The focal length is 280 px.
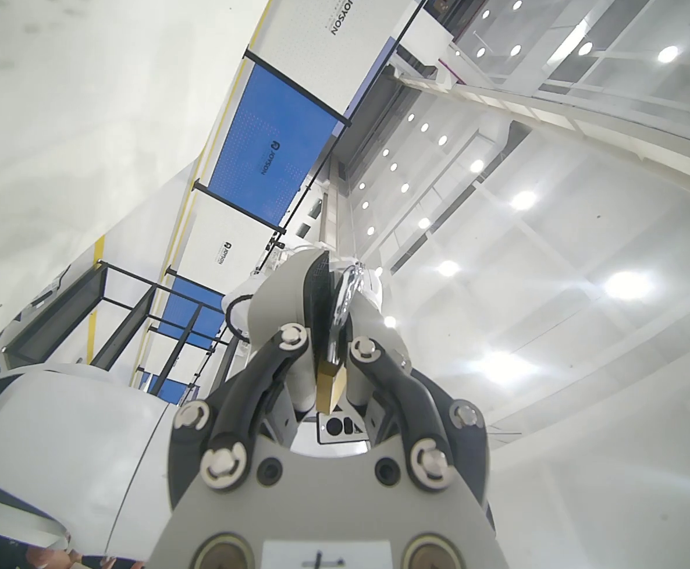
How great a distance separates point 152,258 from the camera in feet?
10.585

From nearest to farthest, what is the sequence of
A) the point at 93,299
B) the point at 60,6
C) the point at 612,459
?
the point at 60,6 < the point at 93,299 < the point at 612,459

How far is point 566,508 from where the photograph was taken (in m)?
5.564

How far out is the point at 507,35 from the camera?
9426mm

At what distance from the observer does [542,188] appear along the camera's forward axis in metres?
8.196

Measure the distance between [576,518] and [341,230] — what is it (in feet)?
36.182

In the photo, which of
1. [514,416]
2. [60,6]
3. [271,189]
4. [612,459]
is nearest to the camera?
[60,6]

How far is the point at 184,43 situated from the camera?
250 millimetres

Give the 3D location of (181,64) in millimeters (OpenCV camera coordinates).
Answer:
(-172, -232, 270)

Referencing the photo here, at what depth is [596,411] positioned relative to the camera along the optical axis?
18.922 ft

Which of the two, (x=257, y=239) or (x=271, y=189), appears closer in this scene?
(x=271, y=189)

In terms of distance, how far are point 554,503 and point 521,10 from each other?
14957 millimetres

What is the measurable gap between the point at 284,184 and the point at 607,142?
8.176m

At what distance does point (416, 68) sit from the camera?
11044mm

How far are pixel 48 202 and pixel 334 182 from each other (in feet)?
43.740

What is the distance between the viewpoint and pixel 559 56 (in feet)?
25.434

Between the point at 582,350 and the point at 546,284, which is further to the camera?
the point at 546,284

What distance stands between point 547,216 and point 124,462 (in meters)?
10.060

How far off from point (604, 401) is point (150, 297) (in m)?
8.205

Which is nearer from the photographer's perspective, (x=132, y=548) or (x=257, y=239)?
(x=132, y=548)

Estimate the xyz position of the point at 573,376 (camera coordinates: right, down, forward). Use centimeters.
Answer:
(528.0, 212.0, 638.1)

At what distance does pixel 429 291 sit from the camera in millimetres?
9900

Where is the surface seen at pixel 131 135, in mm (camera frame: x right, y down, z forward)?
(-214, -150, 258)
